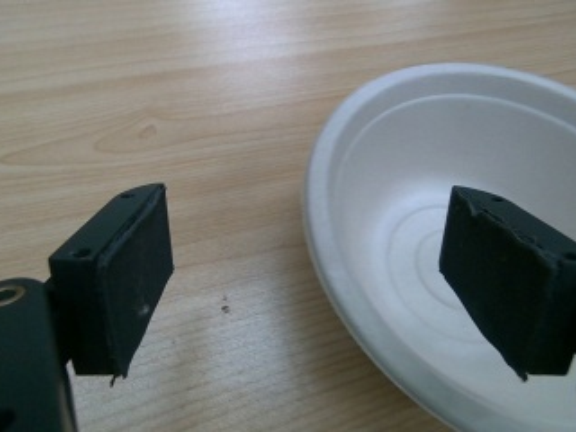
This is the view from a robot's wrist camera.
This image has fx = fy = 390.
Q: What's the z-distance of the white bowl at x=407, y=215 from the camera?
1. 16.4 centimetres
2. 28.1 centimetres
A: 1.
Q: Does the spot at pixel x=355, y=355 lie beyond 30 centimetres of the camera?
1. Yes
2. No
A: 2.
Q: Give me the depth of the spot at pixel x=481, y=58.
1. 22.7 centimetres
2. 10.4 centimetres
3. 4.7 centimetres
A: 1.
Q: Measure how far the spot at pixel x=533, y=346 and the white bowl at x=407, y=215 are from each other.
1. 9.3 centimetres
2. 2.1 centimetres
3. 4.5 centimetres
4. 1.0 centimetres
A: 1.
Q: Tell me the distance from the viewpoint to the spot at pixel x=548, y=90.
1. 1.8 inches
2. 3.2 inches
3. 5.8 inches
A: 3.
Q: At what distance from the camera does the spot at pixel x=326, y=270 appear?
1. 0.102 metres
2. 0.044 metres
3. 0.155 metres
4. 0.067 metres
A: 1.
